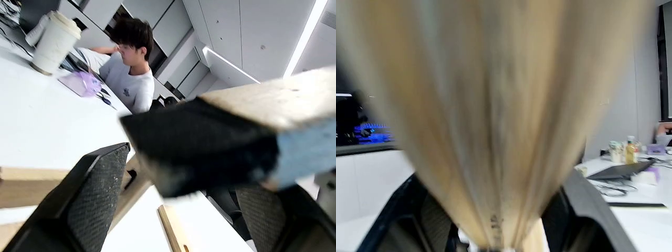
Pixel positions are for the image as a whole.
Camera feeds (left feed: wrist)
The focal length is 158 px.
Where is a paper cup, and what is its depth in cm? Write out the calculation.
Position in the image: (53, 42)
Edge pixels: (46, 74), (67, 18)
Span in the image = sqrt((67 - 46)**2 + (74 - 18)**2) = 60 px
Actual span ~ 18.5 cm
Depth = focal length * actual span / span in the image = 158 * 18.5 / 60 = 48.7 cm
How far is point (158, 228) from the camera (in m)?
0.33
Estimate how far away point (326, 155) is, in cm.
6.5
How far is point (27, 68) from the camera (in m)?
0.47
